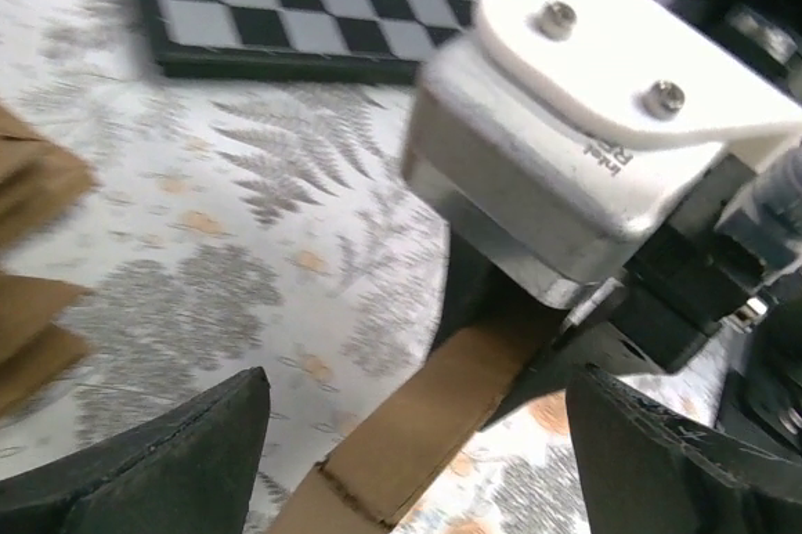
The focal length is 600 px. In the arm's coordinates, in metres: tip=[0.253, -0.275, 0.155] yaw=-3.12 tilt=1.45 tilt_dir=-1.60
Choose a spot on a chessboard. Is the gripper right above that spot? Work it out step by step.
Chessboard: pixel (270, 24)
Where the gripper would land: (417, 381)
Offset right in the image ≈ -0.056 m
Offset up in the image ≈ 0.281 m
Image right, in the arm's axes = (cos(yaw), sin(yaw)) = (cos(-3.12), sin(-3.12)) = (-1.000, -0.022)
Image up, in the arm's axes = (-sin(yaw), cos(yaw)) = (0.022, -1.000)
Move = offset right × image right + offset up × image up = -0.056 × (-1.000, -0.022) + 0.281 × (0.022, -1.000) = (0.062, -0.280) m
Goal = tip + move = (0.253, -0.275) + (0.062, -0.280) = (0.315, -0.555) m
Length of the move = √(0.062² + (-0.280)²) = 0.287 m
Lined up (within 0.02 m)? 0.287 ≥ 0.02, so no
